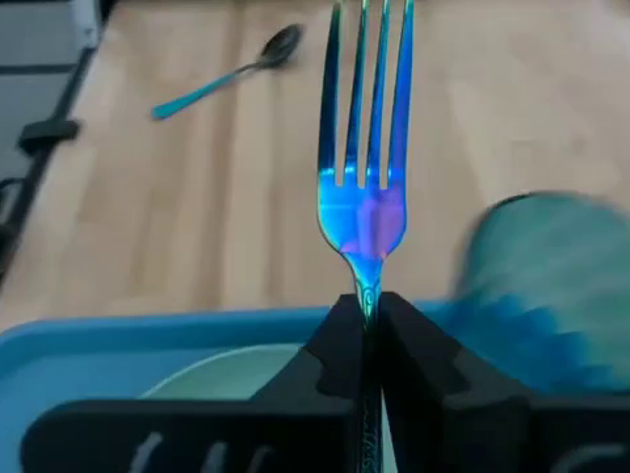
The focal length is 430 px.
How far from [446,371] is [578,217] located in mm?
160

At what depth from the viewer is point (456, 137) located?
0.432 metres

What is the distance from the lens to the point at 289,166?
0.418 metres

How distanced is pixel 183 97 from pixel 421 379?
48.3cm

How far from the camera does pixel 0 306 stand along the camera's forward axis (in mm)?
344

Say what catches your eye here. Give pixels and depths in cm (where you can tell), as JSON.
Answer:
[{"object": "fork", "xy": [362, 214], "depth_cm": 11.2}, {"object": "tines", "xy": [372, 151]}]

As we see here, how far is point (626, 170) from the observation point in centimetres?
39.8

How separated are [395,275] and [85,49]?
19.32 inches

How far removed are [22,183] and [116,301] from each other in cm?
18.3

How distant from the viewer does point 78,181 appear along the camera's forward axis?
417 mm

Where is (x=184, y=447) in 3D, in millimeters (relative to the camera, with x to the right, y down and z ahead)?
(-11, 18, 36)

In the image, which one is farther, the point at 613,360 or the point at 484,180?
the point at 484,180

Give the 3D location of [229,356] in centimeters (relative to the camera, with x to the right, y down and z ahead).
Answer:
(-5.6, 7.9, 27.9)

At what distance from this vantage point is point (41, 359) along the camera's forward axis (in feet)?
1.032

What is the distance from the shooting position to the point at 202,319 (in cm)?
30.7

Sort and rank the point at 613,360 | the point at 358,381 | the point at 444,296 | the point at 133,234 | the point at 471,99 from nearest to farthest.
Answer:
the point at 358,381 → the point at 613,360 → the point at 444,296 → the point at 133,234 → the point at 471,99

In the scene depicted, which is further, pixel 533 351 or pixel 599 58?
pixel 599 58

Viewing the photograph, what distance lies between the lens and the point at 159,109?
0.471 metres
